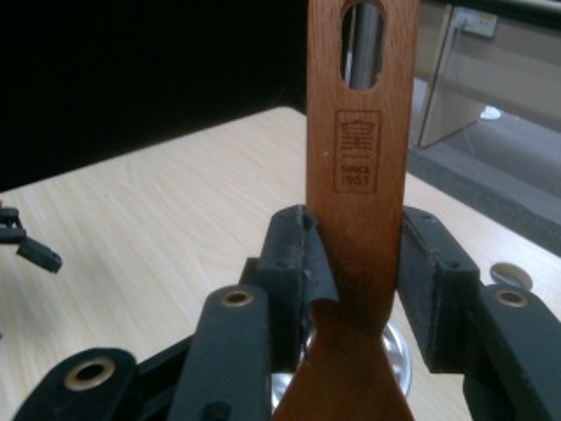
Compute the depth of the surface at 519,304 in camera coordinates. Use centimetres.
around 6.4 centimetres
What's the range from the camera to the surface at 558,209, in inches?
around 59.2 inches
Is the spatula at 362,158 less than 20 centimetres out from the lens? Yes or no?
yes
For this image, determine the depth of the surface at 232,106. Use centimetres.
around 123.9 centimetres
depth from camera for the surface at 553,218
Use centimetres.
around 146.0 centimetres
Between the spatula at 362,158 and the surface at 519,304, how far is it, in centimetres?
around 4.7 centimetres
